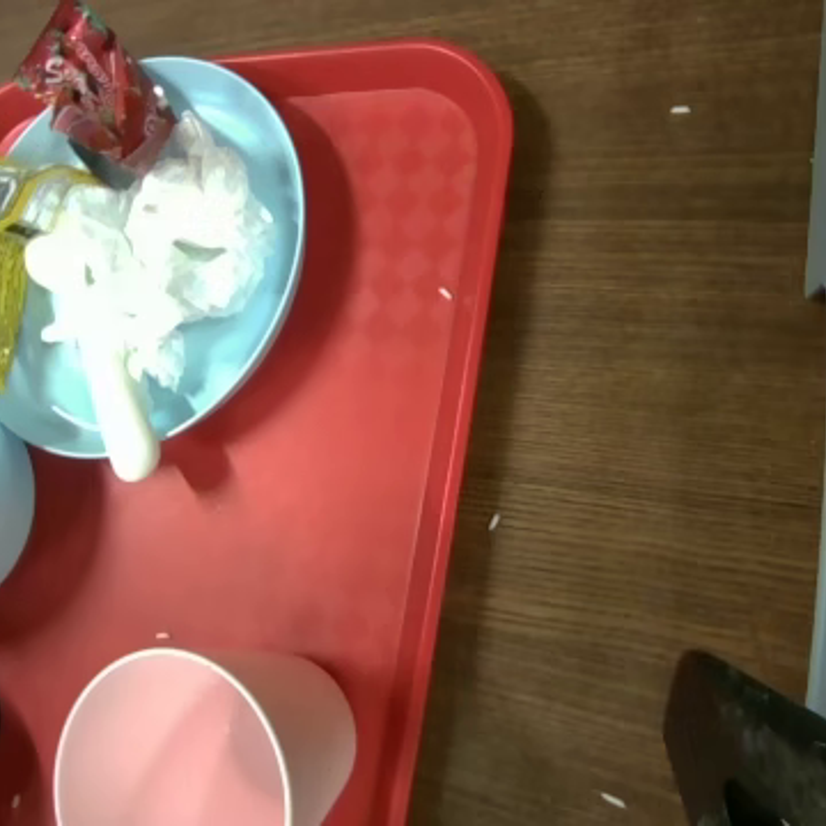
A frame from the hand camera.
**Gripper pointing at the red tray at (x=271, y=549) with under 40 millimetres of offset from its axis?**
No.

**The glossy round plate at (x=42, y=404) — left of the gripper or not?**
Yes.

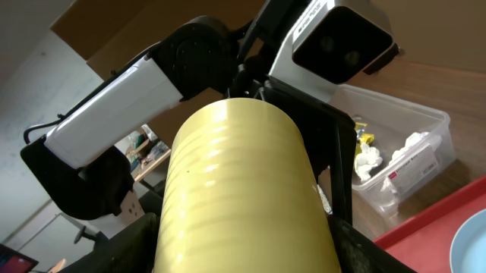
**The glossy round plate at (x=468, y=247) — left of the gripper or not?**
No.

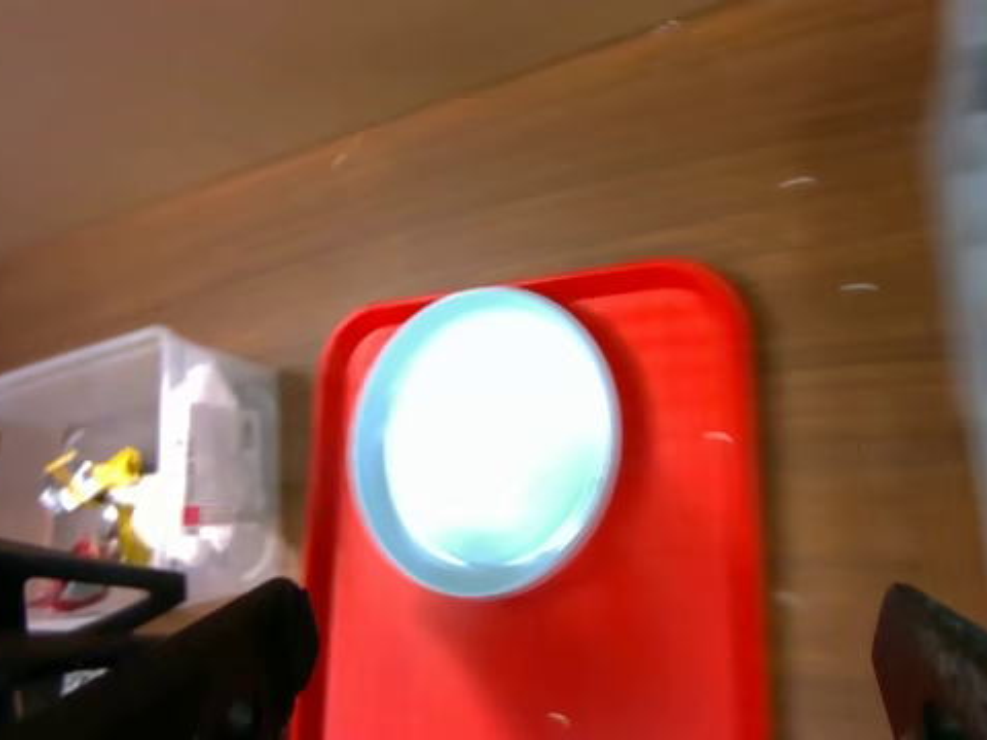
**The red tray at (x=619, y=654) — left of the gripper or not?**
No.

